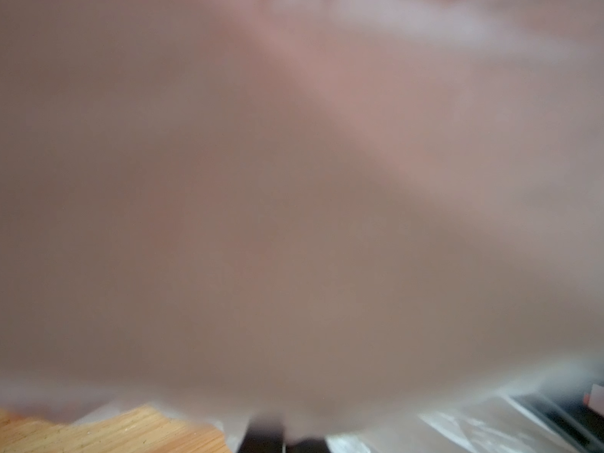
1. Is the surface at [163, 436] or is the surface at [18, 422] the farther one from the camera?
The surface at [163, 436]
2. Please identify which of the surface at [0, 418] and the surface at [153, 427] is nearest the camera.
The surface at [0, 418]
3. Estimate depth: the surface at [243, 432]. [millimeters] A rough figure will do.
160 mm
4. Please give distance of the surface at [163, 436] from the surface at [243, 432]. [millimeters] A rough figure will do.
106 mm
5. Now find how far the surface at [0, 418] is from the surface at [18, 422]. [millimeters] A rough figure will do.
10 mm
